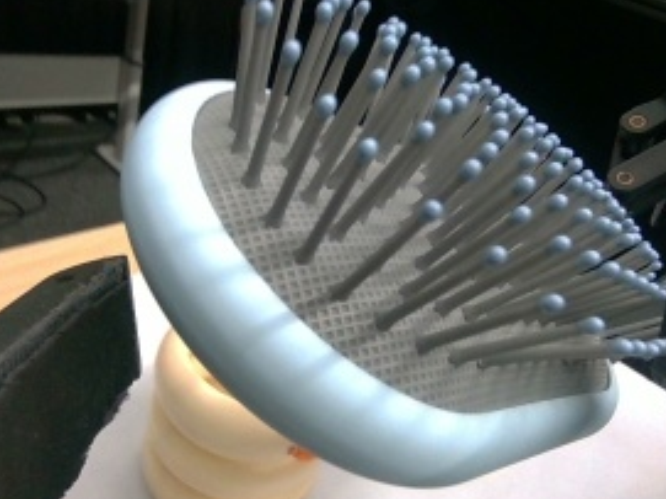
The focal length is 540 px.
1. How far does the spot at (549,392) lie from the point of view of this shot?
0.072 m
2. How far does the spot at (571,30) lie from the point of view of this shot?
1.163 m
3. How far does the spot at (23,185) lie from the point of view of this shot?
1.665 m
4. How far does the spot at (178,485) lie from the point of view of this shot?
0.281 m
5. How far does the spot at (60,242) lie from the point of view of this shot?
0.492 m
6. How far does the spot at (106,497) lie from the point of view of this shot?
0.297 m
